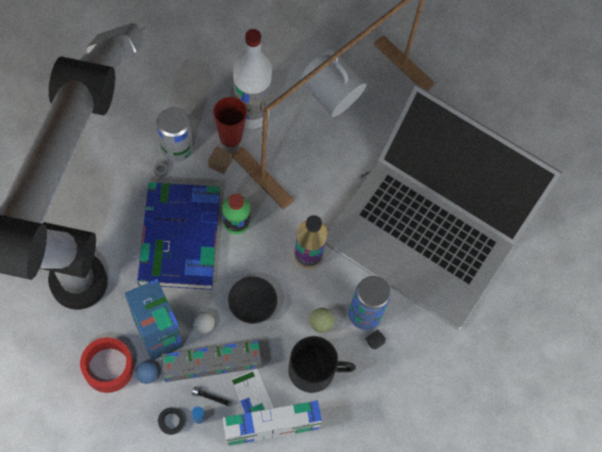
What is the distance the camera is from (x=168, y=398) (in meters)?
1.932

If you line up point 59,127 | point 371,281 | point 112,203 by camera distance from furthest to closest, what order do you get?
point 112,203, point 371,281, point 59,127

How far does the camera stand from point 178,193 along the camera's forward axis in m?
2.064

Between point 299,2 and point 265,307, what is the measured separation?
719mm

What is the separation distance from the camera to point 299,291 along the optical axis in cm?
202.6

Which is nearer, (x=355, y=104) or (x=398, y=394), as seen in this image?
(x=398, y=394)

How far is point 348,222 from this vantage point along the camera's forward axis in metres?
2.074

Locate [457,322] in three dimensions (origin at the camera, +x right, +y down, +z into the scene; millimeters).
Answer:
(309, 190, 2007)

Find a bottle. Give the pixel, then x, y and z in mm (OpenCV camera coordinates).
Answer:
(310, 242), at (19, 31, 1922)

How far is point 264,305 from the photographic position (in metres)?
2.007

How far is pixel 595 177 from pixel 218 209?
799 millimetres

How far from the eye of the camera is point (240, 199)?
77.67 inches

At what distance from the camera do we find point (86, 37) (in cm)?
221.8

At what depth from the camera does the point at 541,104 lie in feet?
7.272

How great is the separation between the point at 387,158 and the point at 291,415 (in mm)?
588

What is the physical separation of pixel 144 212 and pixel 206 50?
0.401 meters

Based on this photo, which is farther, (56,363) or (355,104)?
(355,104)

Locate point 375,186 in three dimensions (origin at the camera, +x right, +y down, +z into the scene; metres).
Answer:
(0.155, -0.081, 2.108)
